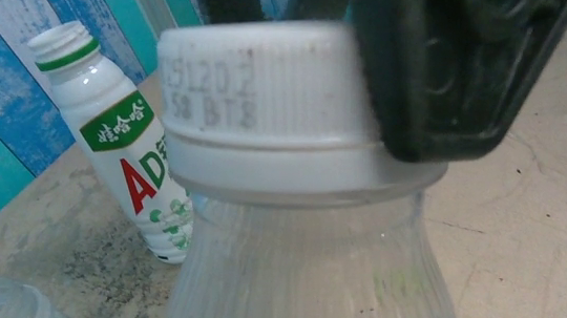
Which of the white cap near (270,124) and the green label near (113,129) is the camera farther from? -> green label
